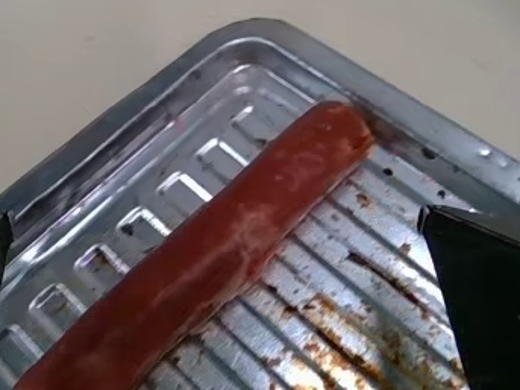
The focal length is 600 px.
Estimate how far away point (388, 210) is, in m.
0.129
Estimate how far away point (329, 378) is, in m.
0.116
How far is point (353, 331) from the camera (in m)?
0.119
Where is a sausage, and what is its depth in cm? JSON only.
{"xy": [82, 383], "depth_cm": 11.3}
